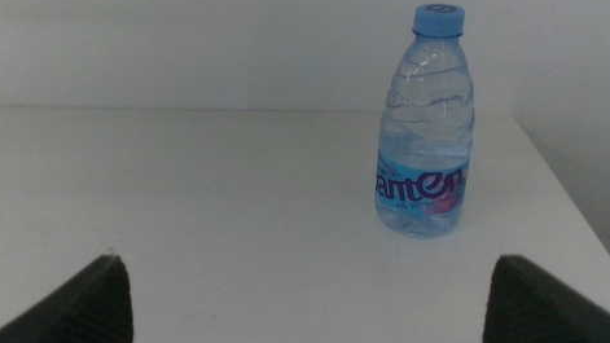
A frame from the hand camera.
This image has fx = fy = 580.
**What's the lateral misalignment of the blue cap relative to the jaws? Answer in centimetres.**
About 10 centimetres to the right.

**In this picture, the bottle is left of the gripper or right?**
Going by the photo, right.

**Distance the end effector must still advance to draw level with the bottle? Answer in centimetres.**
28 centimetres along the approach axis.

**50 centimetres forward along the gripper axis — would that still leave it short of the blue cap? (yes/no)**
No.

